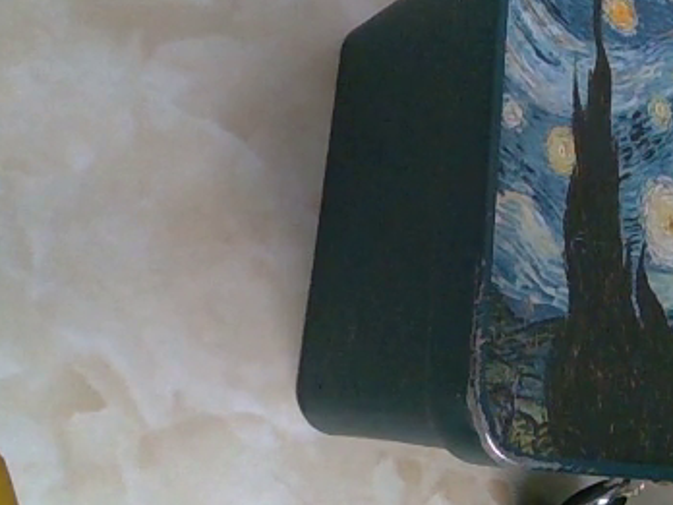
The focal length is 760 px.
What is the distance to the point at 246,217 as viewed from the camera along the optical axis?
208 millimetres

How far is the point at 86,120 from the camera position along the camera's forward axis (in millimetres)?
189

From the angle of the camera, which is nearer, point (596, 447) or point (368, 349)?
point (596, 447)

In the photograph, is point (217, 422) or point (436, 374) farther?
point (217, 422)

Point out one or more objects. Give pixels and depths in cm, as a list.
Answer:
- blue painted tin (633, 192): 17.8 cm

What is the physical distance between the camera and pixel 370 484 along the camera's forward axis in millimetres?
217

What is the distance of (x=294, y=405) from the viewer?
20.8 cm

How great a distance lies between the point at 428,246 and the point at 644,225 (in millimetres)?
55

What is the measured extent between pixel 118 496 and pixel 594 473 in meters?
0.11

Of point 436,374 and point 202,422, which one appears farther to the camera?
point 202,422

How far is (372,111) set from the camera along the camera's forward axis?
20.4 centimetres

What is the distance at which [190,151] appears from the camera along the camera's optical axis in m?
0.20

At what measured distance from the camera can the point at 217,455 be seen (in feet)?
0.64

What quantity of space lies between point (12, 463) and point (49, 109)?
3.20 inches

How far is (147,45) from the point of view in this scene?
0.20 metres

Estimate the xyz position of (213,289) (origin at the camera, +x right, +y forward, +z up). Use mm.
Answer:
(-31, 201, -9)

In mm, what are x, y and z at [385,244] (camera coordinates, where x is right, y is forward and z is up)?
(12, 184, 2)

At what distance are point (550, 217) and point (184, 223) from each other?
0.305 feet
